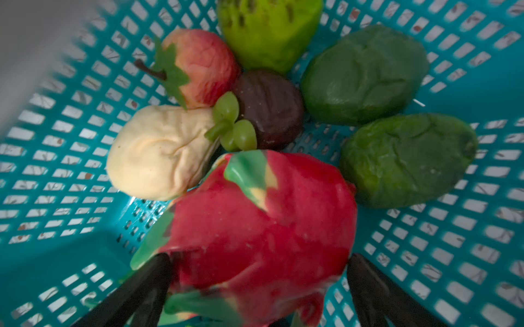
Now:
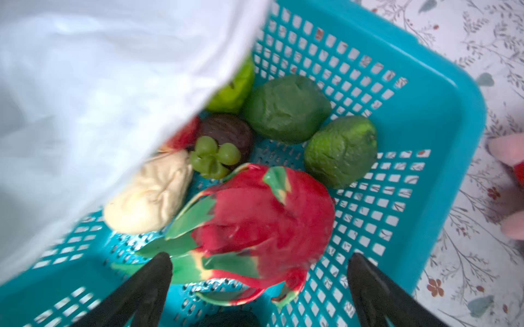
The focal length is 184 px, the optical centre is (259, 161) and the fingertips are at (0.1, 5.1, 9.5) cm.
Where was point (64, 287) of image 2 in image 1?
[73, 262]
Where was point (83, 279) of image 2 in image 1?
[94, 256]
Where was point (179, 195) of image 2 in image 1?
[201, 158]
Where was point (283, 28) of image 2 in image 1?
out of view
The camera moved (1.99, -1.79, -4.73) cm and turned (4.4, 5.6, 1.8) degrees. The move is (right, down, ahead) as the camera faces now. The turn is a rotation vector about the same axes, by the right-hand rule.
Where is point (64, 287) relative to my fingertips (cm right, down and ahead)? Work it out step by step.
Same point in image 1: (73, 262)
Lens distortion: small
Corrected for the turn = (73, 262) rotated by (-4.4, -5.6, -1.8) degrees = (25, 302)
Parallax in x = 25 − 64 = -39 px
Pixels from centre = 25 − 259 = -234 px
Depth = (focal length × move right − pixels from centre × move ahead) / parallax = (184 × 1.99 − (-234) × (-4.73)) / (-39) = (366.16 − 1106.82) / (-39) = -740.66 / (-39) = 19.0 cm
Right of the camera ≈ -20.3 cm
Down from the camera ≈ 12.2 cm
From the fingertips = (right, down, depth) − fingertips = (-20.3, 12.2, 19.0) − (0.1, 5.1, 9.5) = (-20.4, 7.1, 9.5) cm
Between the fingers? no
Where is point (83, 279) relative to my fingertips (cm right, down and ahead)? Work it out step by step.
Same point in image 1: (94, 256)
Lens distortion: small
Corrected for the turn = (94, 256) rotated by (-4.4, -5.6, -1.8) degrees = (53, 292)
Parallax in x = 53 − 83 = -30 px
Pixels from centre = 53 − 259 = -206 px
Depth = (focal length × move right − pixels from centre × move ahead) / parallax = (184 × 1.99 − (-206) × (-4.73)) / (-30) = (366.16 − 974.38) / (-30) = -608.22 / (-30) = 20.3 cm
Right of the camera ≈ -19.6 cm
Down from the camera ≈ 12.3 cm
From the fingertips = (right, down, depth) − fingertips = (-19.6, 12.3, 20.3) − (0.1, 5.1, 9.5) = (-19.7, 7.2, 10.8) cm
Between the fingers? no
